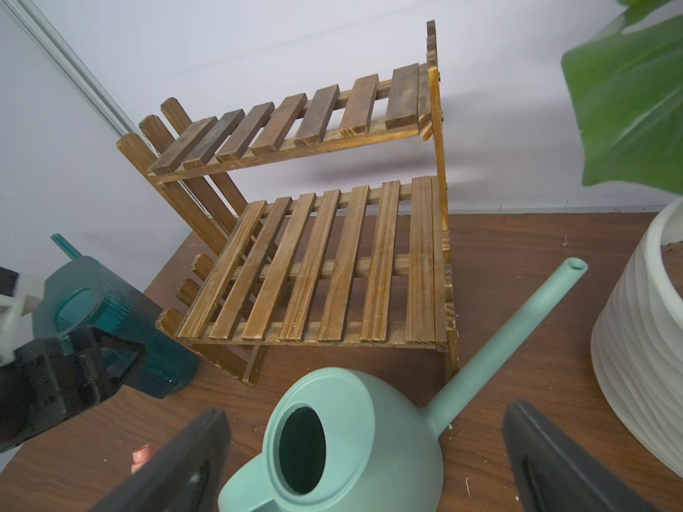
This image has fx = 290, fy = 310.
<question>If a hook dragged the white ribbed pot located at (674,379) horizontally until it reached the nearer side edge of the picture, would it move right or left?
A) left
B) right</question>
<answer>B) right</answer>
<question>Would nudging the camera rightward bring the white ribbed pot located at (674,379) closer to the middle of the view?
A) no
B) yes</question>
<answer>B) yes</answer>
